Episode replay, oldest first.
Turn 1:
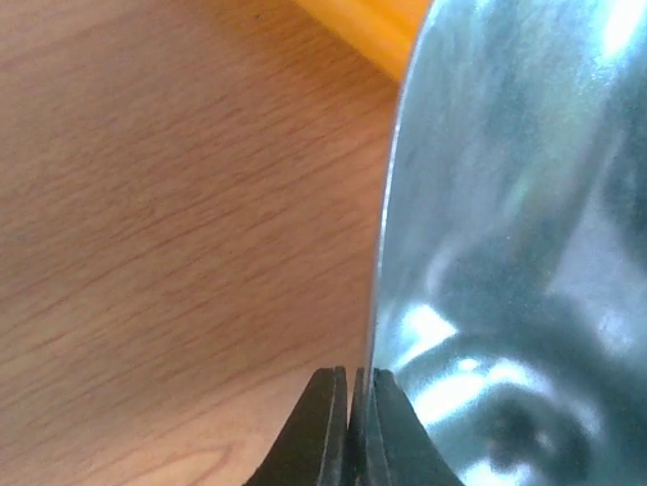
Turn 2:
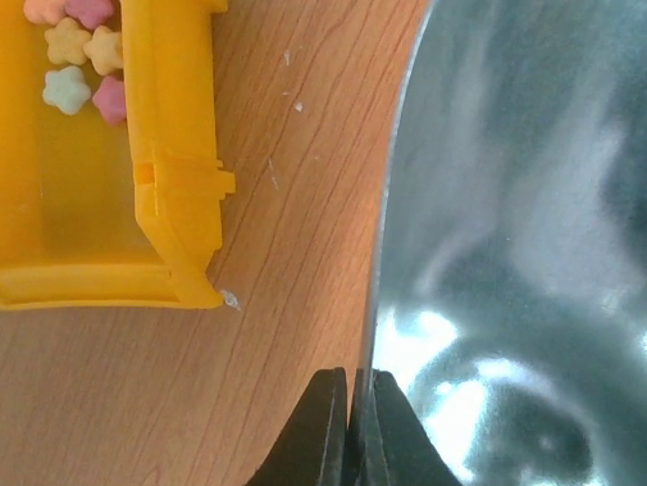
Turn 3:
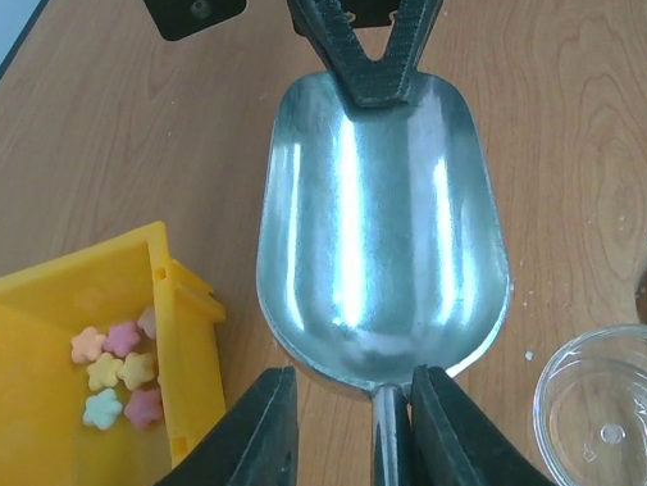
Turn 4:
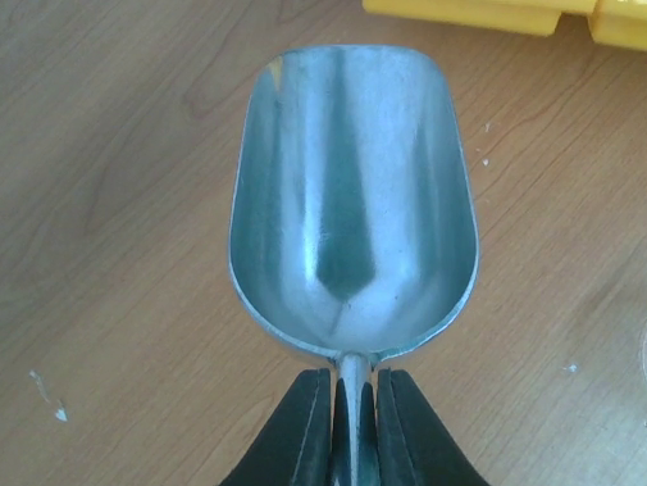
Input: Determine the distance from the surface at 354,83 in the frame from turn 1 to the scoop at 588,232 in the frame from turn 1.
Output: approx. 7.8 cm
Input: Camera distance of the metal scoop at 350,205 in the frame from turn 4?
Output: approx. 14.5 cm
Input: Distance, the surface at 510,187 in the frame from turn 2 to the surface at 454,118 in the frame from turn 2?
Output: approx. 4.2 cm
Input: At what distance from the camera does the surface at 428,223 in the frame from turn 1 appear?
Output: approx. 12.4 cm
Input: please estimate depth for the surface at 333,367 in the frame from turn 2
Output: approx. 24.6 cm
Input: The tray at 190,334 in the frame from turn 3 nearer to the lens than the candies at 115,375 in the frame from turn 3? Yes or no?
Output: yes
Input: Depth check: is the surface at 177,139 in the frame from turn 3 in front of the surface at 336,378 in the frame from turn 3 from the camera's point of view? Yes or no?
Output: no
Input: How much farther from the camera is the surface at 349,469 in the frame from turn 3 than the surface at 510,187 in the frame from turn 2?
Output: 4.6 cm
